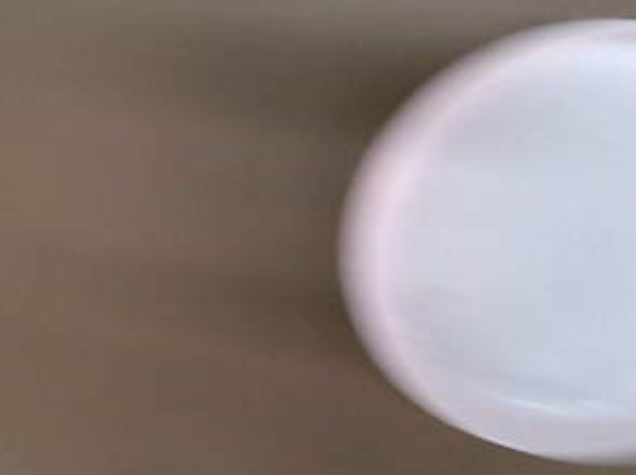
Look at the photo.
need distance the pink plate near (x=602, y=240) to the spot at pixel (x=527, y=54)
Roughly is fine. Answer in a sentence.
Measured in 3D, the distance from the pink plate near (x=602, y=240) to the spot at pixel (x=527, y=54) is 85 mm.
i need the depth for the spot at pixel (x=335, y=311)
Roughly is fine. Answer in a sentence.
Relative to the camera, the spot at pixel (x=335, y=311) sits at a depth of 394 mm.
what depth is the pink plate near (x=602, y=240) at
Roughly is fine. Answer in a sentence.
Along the camera's viewing axis, the pink plate near (x=602, y=240) is 372 mm out.
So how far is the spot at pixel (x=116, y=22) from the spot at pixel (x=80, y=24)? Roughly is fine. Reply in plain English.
Straight-line distance, the spot at pixel (x=116, y=22) to the spot at pixel (x=80, y=24): 17 mm.
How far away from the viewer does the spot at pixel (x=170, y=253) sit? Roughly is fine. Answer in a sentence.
The camera is separated from the spot at pixel (x=170, y=253) by 391 mm.
